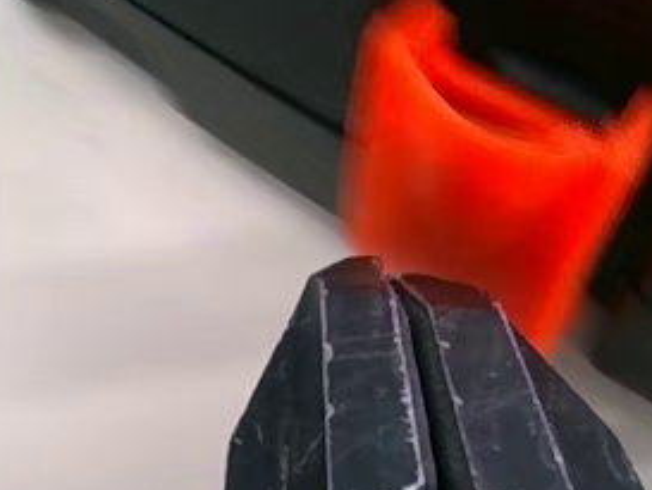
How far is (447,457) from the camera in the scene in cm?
6.4

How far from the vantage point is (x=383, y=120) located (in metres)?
0.096

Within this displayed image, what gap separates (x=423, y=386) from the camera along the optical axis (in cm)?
7.3

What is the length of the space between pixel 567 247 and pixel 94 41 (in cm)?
11.1

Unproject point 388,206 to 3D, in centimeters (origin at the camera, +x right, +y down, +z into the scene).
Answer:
(0.6, -0.4, 10.0)

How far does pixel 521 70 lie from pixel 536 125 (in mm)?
14

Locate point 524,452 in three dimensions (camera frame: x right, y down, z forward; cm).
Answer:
(1.4, 1.4, 6.5)

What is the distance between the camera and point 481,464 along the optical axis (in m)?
0.063

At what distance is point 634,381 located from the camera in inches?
4.94

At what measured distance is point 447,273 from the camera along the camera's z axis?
0.100 meters

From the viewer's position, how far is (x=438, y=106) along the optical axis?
0.090m

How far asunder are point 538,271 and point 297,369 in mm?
34

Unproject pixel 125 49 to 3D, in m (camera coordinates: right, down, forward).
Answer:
(-0.036, -0.035, 0.169)

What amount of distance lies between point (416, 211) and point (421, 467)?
39 millimetres

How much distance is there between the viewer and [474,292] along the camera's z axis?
91 mm

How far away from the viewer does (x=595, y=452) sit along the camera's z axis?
0.219 ft
